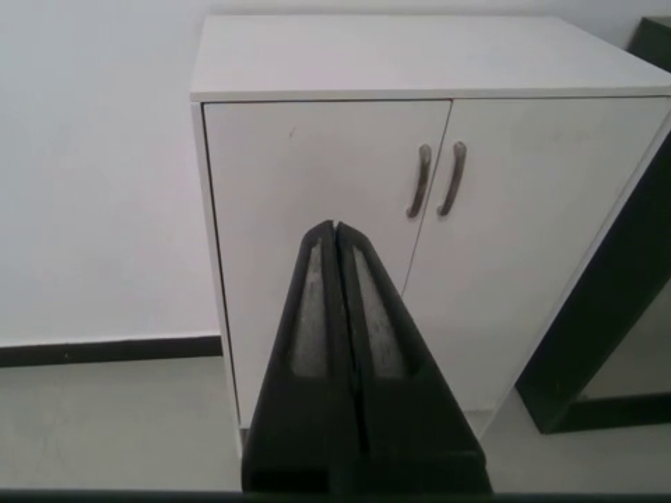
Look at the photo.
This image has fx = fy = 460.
what is distance of the spot at (392, 154) to the camera
[inches] Reply in plain English.
Answer:
The depth of the spot at (392, 154) is 20.4 in.
What's the range from the camera to the spot at (214, 152), in inches? Reply in plain English.
Answer:
The depth at the spot at (214, 152) is 18.5 in.
Please tell me the depth of the spot at (414, 273) as seen from the camera. [inches] Reply in plain English.
Answer:
In camera coordinates, the spot at (414, 273) has a depth of 25.7 in.
How much distance separates the camera from the spot at (386, 31), in inches? Reply in plain English.
Answer:
The spot at (386, 31) appears at a camera distance of 24.8 in.
Tell me if the spot at (204, 112) is farther away than the spot at (158, 438).
Answer:
no
Need depth of the spot at (593, 316) from the camera. [inches] Reply in plain English.
Answer:
The depth of the spot at (593, 316) is 36.1 in.
